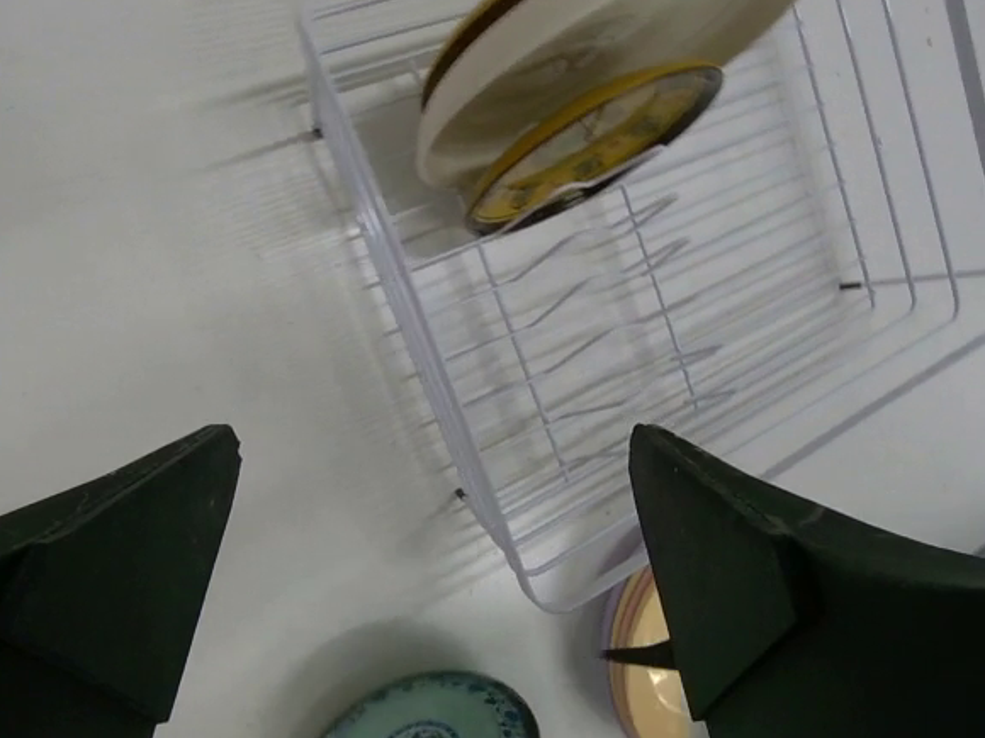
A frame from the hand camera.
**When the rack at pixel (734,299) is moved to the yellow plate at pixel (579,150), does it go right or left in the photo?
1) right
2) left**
2

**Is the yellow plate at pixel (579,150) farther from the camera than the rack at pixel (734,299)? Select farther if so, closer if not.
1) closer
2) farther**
1

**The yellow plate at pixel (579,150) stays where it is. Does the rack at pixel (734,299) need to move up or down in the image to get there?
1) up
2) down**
1

